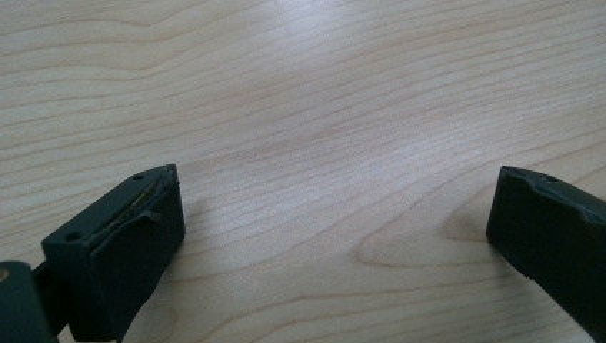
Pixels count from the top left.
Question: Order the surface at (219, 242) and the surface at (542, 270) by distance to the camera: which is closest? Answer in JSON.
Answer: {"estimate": "surface at (542, 270)"}

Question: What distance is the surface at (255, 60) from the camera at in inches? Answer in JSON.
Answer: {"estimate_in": 4.9}

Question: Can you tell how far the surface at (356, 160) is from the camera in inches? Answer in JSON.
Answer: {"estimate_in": 4.2}

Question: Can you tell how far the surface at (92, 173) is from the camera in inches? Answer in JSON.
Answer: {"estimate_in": 4.1}

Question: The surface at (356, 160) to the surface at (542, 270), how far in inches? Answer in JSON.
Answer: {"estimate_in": 2.3}

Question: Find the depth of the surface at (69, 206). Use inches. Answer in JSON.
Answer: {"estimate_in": 3.9}

